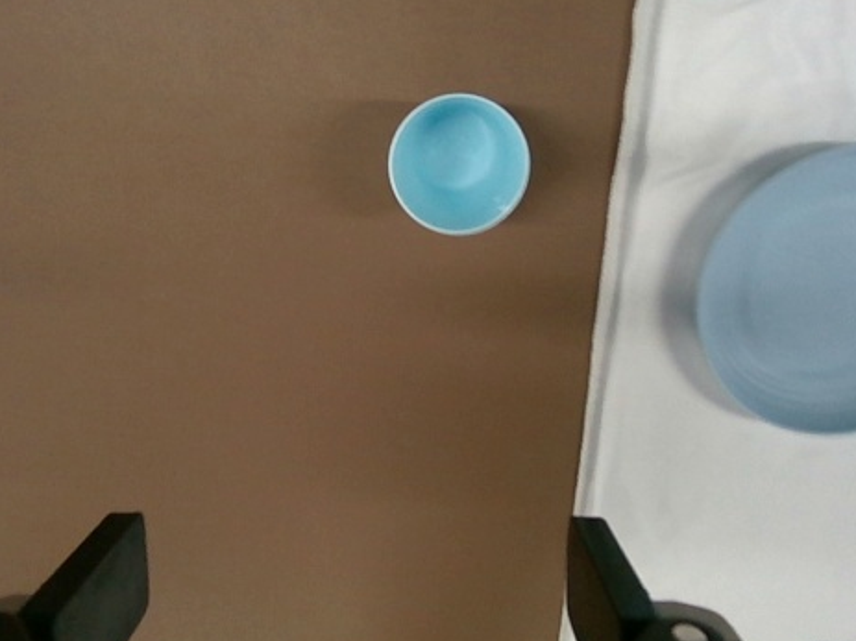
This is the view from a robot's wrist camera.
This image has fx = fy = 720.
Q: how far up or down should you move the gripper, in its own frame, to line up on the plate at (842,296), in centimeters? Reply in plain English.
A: I'd say 2.8 centimeters up.
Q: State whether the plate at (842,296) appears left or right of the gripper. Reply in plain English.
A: Hmm, right.
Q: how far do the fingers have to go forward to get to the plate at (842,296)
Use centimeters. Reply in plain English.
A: Looks like 31.9 centimeters.
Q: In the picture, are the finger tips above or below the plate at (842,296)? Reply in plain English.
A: The finger tips appear below the plate at (842,296) in the picture.
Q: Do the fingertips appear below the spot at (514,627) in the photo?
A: No.
